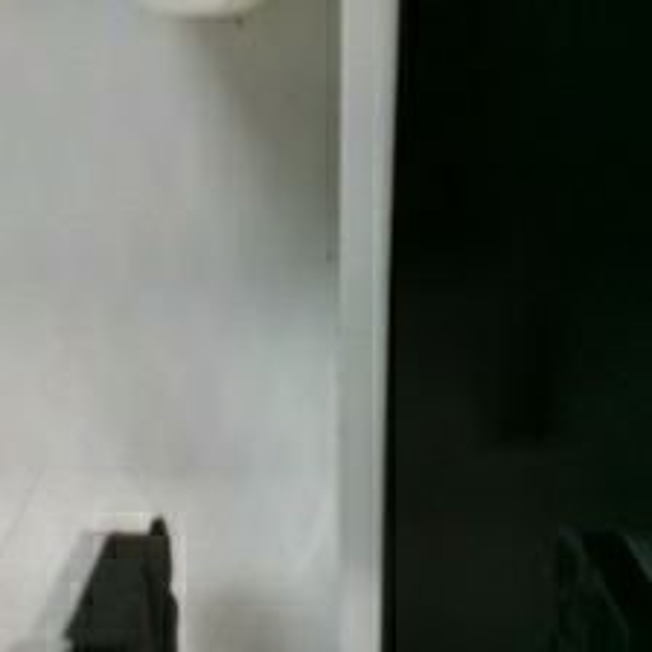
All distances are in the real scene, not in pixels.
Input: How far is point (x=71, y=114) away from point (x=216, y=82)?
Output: 30 mm
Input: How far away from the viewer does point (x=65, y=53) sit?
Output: 90 mm
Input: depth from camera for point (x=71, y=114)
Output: 92 mm
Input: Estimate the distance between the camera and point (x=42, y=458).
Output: 108 mm
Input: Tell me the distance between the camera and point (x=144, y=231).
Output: 97 mm
